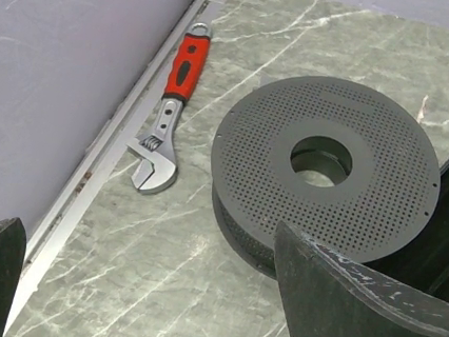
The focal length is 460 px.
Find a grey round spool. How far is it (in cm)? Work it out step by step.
Pixel: (314, 117)
Edge pixels: (213, 187), (434, 154)
Size in the image = sqrt((434 - 213)^2 + (187 - 154)^2) = 223 px
Physical size: about 19.8 cm
Depth = focal length * physical size / size in the image = 460 * 19.8 / 223 = 40.8 cm
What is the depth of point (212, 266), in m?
0.438
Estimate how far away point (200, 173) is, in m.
0.492
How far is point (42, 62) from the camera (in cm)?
43.2
